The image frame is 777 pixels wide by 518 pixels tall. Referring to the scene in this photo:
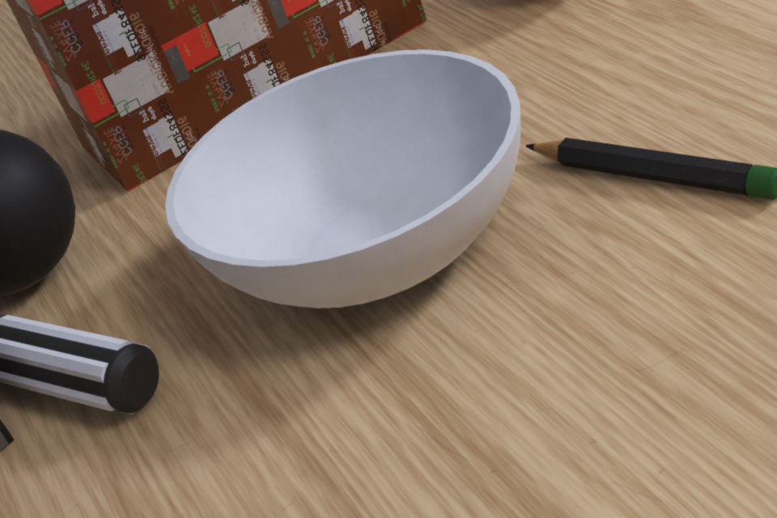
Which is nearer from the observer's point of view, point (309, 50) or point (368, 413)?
point (368, 413)

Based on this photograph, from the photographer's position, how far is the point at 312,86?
1.561 feet

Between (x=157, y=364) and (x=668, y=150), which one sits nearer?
(x=157, y=364)

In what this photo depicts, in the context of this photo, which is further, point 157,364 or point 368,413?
point 157,364

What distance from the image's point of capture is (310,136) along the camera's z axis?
48.0 centimetres

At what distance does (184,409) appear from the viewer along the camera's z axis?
0.41 meters

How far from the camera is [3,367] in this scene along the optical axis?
42.9 cm

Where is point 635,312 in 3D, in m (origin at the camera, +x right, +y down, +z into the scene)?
(0.077, 0.017, 0.382)

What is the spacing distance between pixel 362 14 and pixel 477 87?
0.438ft

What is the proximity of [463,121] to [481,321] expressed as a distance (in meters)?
0.09

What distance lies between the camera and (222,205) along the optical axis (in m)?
0.46

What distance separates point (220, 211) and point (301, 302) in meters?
0.07

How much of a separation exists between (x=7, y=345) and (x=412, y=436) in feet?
0.50

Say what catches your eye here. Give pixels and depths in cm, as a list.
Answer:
- pencil (663, 167): 42.3 cm

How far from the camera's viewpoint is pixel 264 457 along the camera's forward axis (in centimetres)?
37.9

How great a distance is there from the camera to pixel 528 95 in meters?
0.50

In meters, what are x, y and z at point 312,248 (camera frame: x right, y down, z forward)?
(-0.028, -0.004, 0.454)

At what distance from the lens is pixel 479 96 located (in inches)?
17.62
